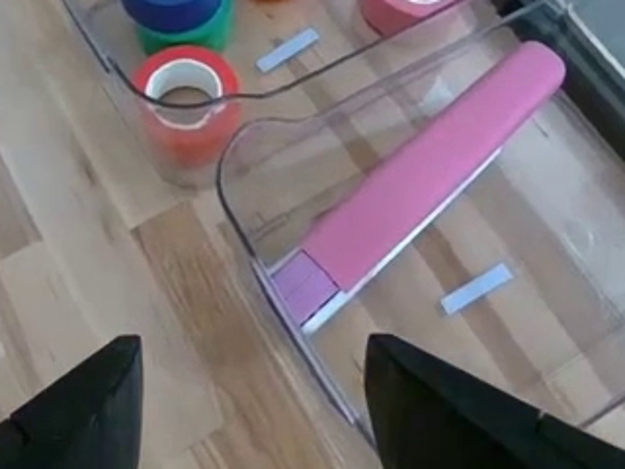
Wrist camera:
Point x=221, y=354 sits 331 mm from the camera.
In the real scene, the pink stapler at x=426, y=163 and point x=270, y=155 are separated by 104 mm, point to point.
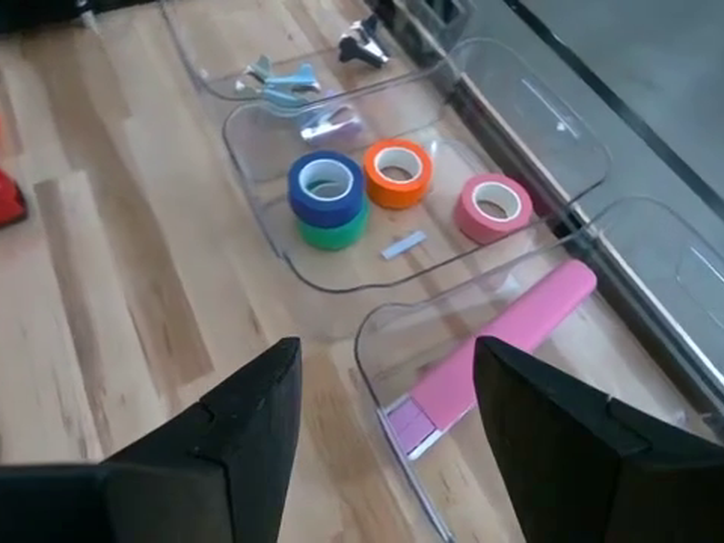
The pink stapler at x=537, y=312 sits 325 mm from the camera.
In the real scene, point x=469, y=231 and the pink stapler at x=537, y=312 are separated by 128 mm, point to point.
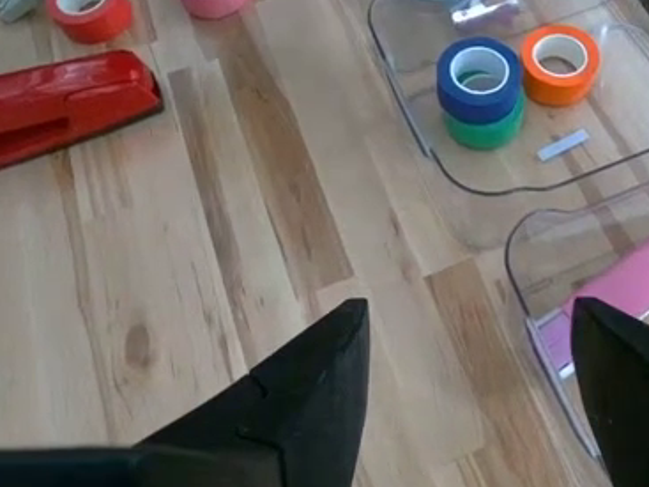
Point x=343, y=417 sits 86 mm from the camera.
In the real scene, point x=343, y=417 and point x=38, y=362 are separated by 394 mm, point to point.
